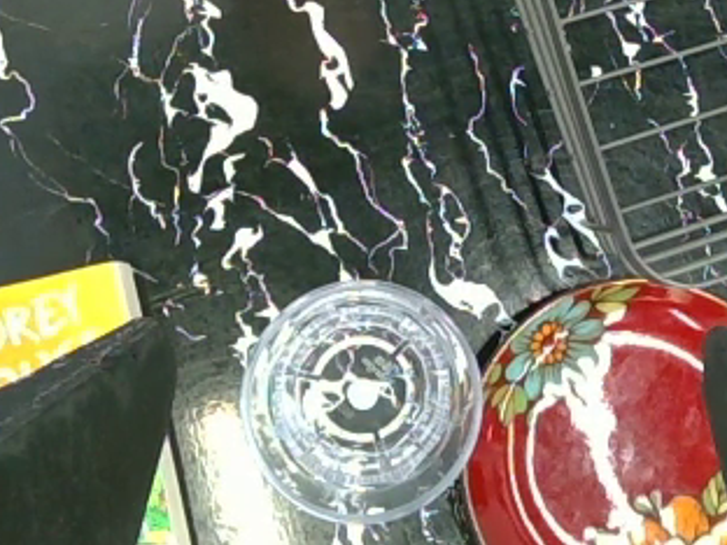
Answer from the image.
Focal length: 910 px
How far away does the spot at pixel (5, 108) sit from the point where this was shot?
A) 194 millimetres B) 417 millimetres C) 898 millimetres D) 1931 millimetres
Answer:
B) 417 millimetres
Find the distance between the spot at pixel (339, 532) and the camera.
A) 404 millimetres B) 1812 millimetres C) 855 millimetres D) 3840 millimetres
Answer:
A) 404 millimetres
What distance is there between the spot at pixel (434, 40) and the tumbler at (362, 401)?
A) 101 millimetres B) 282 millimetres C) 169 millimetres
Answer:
C) 169 millimetres
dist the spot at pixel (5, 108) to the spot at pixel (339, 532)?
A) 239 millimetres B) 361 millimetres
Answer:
A) 239 millimetres
